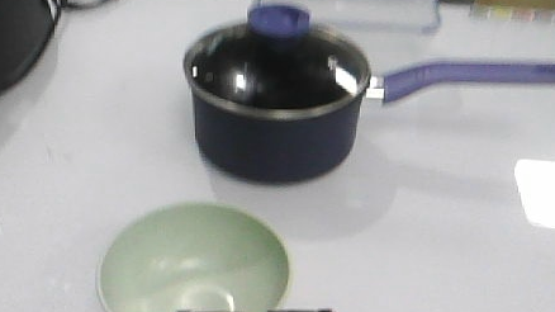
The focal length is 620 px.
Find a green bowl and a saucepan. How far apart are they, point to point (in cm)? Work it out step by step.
Green bowl: pixel (198, 255), depth ≈ 52.1 cm
Saucepan: pixel (279, 83), depth ≈ 54.7 cm
Offset in the image plane ≈ 16.4 cm
Depth offset = 54.7 - 52.1 = 2.6 cm
Total distance = sqrt(offset in the image plane^2 + depth offset^2) = sqrt(16.4^2 + 2.6^2) = 16.6 cm
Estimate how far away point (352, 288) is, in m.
0.498
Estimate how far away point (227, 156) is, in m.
0.578
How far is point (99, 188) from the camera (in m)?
0.578
